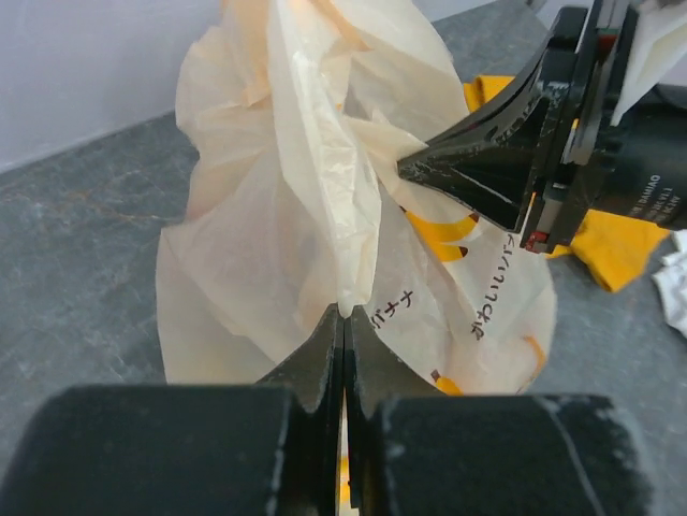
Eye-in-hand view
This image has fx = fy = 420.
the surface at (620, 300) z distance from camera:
0.48 metres.
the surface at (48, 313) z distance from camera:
0.31 metres.
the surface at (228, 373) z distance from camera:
0.29 metres.
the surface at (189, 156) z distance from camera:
0.38 metres.
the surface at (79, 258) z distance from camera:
0.32 metres.
